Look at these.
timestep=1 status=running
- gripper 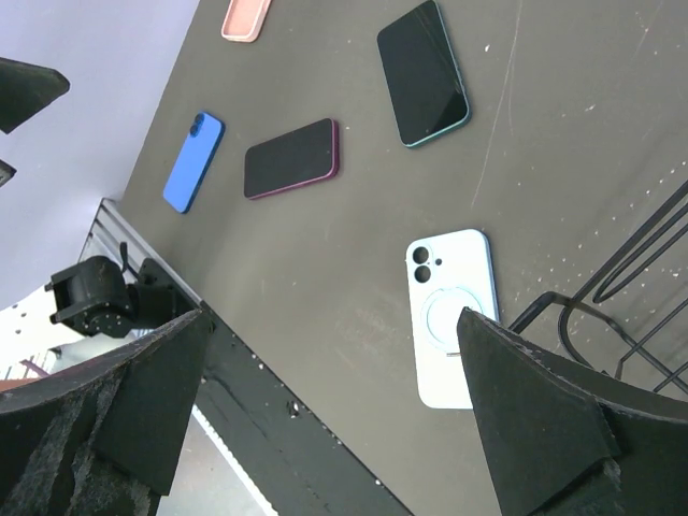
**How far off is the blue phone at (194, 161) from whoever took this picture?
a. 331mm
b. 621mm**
b

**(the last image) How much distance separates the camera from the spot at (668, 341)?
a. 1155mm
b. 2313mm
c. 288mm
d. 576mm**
c

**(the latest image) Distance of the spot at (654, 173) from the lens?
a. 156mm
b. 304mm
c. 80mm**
b

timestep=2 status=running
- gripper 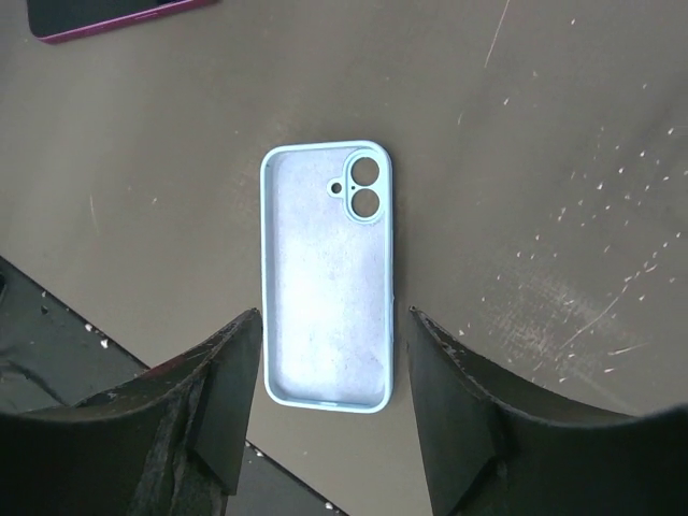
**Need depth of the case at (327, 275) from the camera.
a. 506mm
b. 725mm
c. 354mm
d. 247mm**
d

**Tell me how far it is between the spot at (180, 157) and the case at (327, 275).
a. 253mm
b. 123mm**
b

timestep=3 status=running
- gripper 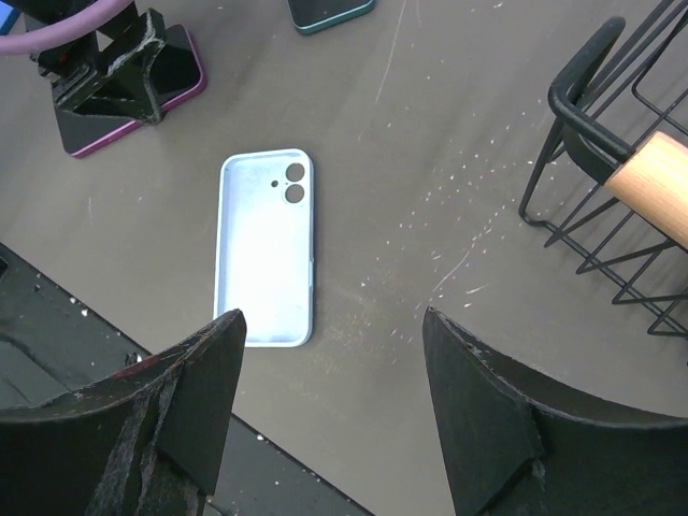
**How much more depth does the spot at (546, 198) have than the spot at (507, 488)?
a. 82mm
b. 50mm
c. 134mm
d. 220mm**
d

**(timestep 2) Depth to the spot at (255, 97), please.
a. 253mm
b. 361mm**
a

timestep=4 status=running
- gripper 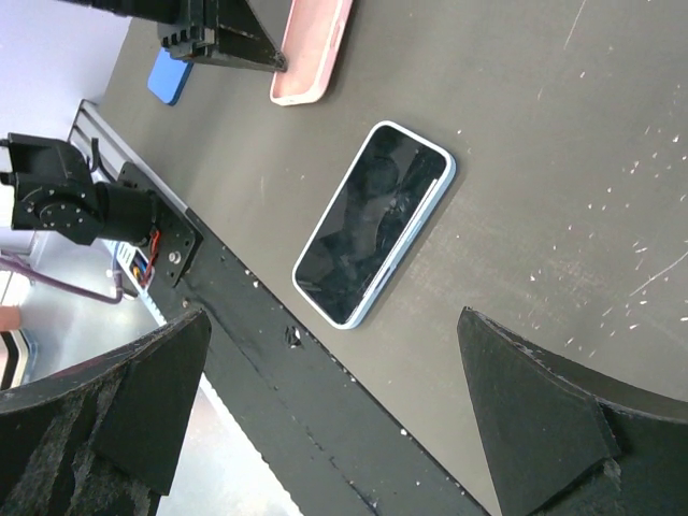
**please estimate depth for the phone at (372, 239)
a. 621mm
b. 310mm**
b

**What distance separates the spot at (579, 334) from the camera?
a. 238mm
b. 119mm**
a

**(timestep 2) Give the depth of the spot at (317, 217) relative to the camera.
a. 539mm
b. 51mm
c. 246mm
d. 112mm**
c

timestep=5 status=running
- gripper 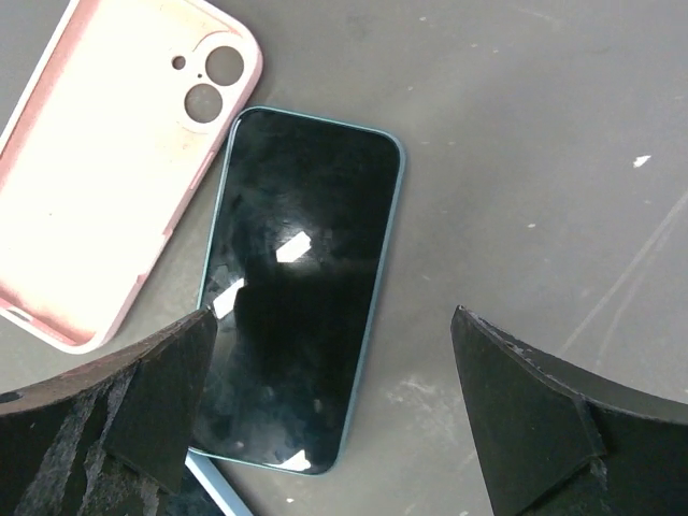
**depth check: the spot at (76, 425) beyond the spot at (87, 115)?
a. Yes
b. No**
b

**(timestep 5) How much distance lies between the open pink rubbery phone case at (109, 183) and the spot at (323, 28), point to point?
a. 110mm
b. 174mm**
a

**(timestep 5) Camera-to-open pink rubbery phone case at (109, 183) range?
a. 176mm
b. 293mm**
a

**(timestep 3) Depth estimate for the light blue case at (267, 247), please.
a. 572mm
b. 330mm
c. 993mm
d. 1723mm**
b

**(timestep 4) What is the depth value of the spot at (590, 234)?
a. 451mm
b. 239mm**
b

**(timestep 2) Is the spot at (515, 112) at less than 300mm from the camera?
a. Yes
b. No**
a

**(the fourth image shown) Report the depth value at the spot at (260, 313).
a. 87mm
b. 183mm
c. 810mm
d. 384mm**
d

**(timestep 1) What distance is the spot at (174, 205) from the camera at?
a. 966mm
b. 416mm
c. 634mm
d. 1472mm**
c

